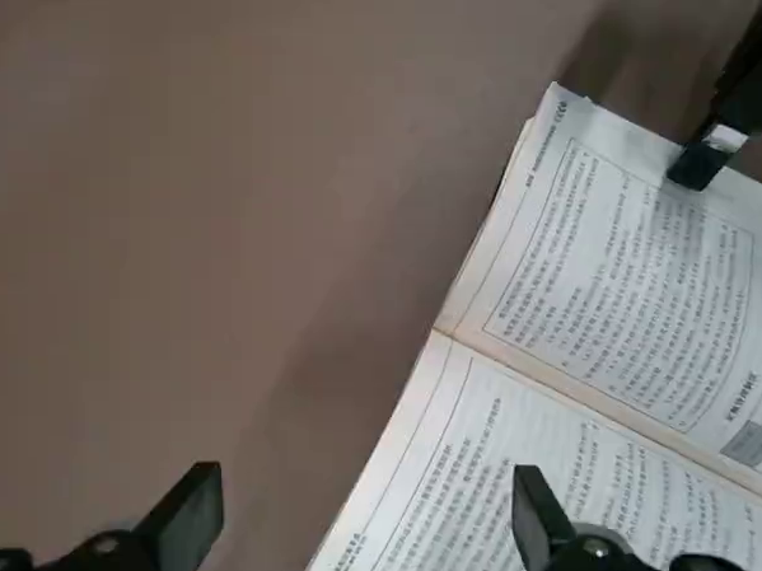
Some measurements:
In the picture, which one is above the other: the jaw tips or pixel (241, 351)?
Pixel (241, 351)
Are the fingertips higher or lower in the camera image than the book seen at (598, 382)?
Lower
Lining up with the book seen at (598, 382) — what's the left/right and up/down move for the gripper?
Right: 11.0 centimeters; up: 0.2 centimeters
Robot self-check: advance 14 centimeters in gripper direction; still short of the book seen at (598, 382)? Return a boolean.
False
